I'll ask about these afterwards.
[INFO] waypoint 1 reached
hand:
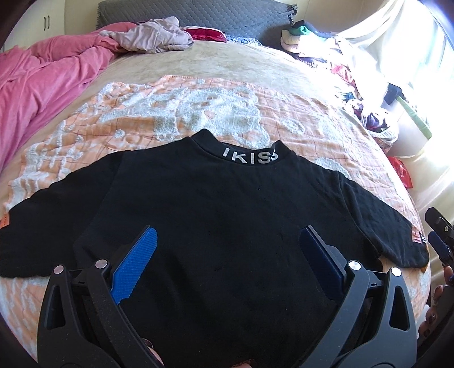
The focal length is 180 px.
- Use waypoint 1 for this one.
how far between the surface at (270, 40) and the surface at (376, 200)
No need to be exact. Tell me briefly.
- Estimated: 188 cm.
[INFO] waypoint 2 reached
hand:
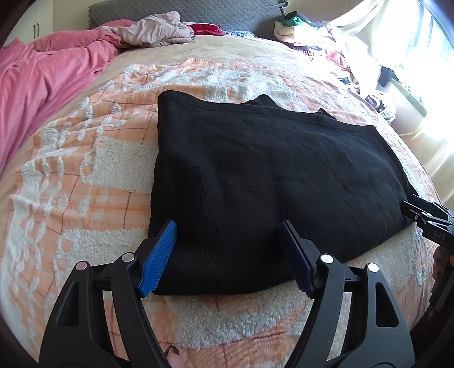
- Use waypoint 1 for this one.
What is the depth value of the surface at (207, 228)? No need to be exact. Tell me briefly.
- Approximately 19 cm.
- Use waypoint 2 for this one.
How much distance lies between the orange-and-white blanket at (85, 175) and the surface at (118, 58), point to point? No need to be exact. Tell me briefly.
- approx 77 cm
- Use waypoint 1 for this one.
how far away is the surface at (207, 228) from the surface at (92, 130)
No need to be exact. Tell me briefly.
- Roughly 27 cm in a straight line.
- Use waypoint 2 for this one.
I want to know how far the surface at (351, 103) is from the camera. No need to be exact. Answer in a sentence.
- That's 43 cm.
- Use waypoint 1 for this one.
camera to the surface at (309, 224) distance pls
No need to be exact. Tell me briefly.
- 21 cm.
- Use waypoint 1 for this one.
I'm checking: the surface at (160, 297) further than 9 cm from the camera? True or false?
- true
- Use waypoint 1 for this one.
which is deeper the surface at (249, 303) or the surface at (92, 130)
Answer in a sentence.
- The surface at (92, 130) is more distant.
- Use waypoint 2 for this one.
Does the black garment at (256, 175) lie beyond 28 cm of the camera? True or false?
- false
